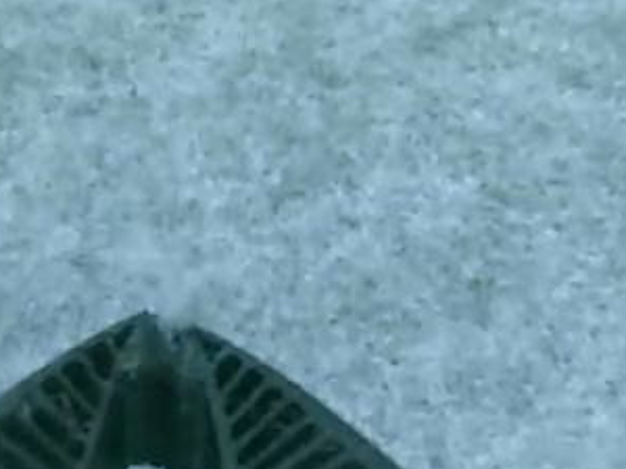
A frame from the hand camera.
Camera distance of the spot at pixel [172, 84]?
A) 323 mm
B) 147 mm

B

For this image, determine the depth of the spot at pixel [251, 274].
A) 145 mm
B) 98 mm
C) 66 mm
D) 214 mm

A

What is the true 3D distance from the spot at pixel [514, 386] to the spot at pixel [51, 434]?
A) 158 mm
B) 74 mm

B

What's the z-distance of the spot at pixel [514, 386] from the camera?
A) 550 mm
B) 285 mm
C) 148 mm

C

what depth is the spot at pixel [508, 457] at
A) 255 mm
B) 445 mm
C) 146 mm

C

